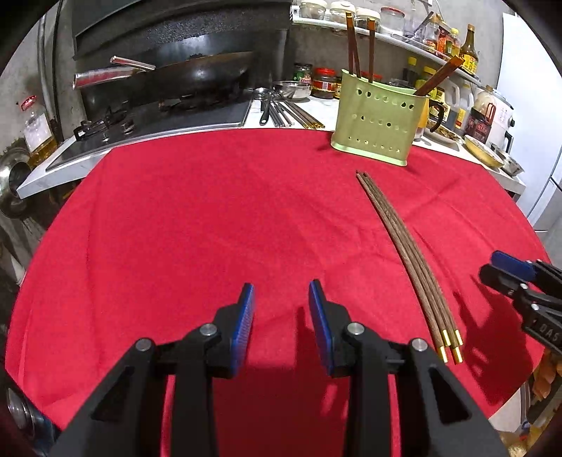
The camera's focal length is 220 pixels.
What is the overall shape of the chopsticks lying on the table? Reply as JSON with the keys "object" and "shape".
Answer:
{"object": "chopsticks", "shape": "long, thin and straight"}
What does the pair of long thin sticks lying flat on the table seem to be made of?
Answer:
The sticks seem to be made of wood.
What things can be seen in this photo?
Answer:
There is a cloth-covered table with chopsticks and a utensil holder on it, a stove with a pan, bottles and jars on a counter and shelf, and black gripper fingers with blue tips.
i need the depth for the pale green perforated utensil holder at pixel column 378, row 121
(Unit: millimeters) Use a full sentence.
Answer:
The z-distance from the camera to the pale green perforated utensil holder at pixel column 378, row 121 is 275 mm.
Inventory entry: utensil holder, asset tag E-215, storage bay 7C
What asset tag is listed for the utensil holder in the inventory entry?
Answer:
E-215
